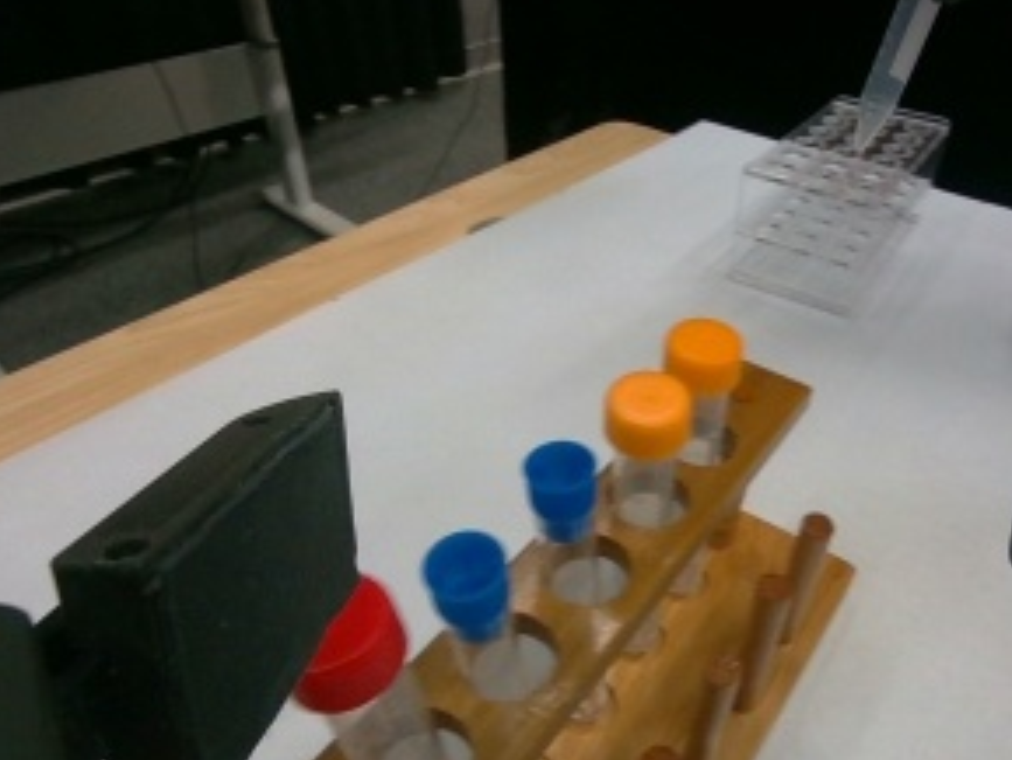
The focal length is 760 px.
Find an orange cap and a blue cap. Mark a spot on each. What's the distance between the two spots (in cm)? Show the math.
Orange cap: at (646, 404), depth ≈ 18.0 cm
Blue cap: at (467, 572), depth ≈ 14.6 cm
Gap across the image ≈ 4.8 cm
Depth gap = 18.0 - 14.6 = 3.4 cm
Distance = √(gap across the image² + depth gap²) = √(4.8² + 3.4²) = 5.9 cm
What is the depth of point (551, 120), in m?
1.582
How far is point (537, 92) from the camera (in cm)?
154.3
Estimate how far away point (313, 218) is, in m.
1.771
